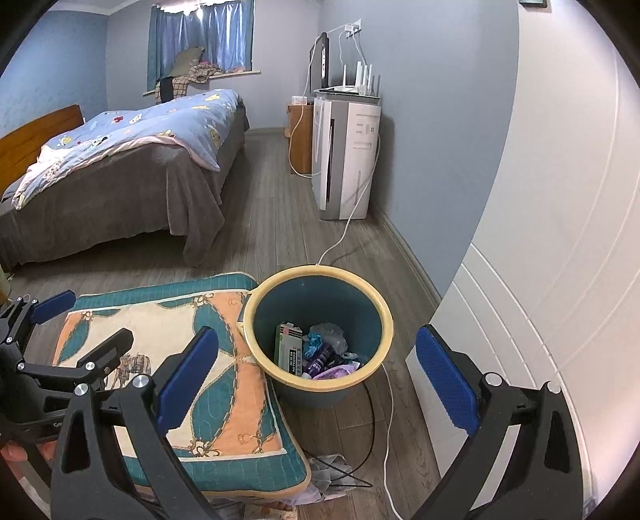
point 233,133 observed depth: 149.5cm
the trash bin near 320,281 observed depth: 51.5cm
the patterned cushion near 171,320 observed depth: 42.2cm
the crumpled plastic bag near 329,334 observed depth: 55.9cm
